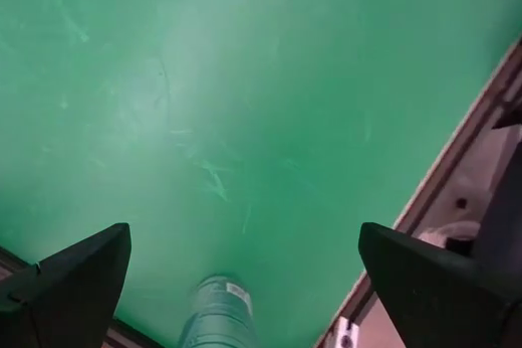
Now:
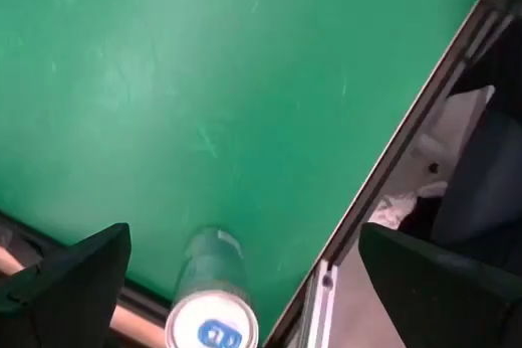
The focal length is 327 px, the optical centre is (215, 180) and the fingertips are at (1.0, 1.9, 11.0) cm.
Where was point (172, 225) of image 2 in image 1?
[177, 272]
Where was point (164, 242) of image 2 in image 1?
[168, 290]
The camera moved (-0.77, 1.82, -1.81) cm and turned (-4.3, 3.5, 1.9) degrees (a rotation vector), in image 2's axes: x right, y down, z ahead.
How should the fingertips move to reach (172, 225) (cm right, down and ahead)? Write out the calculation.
Match in image 1: (177, 272)
Lens distortion: small
Without the rotation = (177, 272) rotated by (4.3, -3.5, -1.9) degrees = (160, 248)
Parallax in y = 248 - 225 = 23 px
Pixels from centre = 248 - 180 = 68 px
Depth = (focal length × move down - pixels from centre × move ahead) / parallax = (327 × 1.82 - 68 × (-1.81)) / 23 = (595.14 - (-123.08)) / 23 = 718.22 / 23 = 31.2 cm
Right of the camera = (x - centre x) × depth / focal length = (172 - 215) × 31.2 / 327 = -4.1 cm
Down from the camera = (y - centre y) × depth / focal length = (225 - 180) × 31.2 / 327 = 4.3 cm
From the fingertips = (right, down, depth) - fingertips = (-4.1, 4.3, 31.2) - (1.0, 1.9, 11.0) = (-5.1, 2.4, 20.2) cm
Between the fingers? no
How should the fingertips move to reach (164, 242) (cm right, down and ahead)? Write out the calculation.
Match in image 1: (168, 290)
Lens distortion: small
Without the rotation = (168, 290) rotated by (4.3, -3.5, -1.9) degrees = (152, 266)
Parallax in y = 266 - 242 = 24 px
Pixels from centre = 266 - 180 = 86 px
Depth = (focal length × move down - pixels from centre × move ahead) / parallax = (327 × 1.82 - 86 × (-1.81)) / 24 = (595.14 - (-155.66)) / 24 = 750.8 / 24 = 31.3 cm
Right of the camera = (x - centre x) × depth / focal length = (164 - 215) × 31.3 / 327 = -4.9 cm
Down from the camera = (y - centre y) × depth / focal length = (242 - 180) × 31.3 / 327 = 5.9 cm
From the fingertips = (right, down, depth) - fingertips = (-4.9, 5.9, 31.3) - (1.0, 1.9, 11.0) = (-5.9, 4.0, 20.3) cm
Between the fingers? no
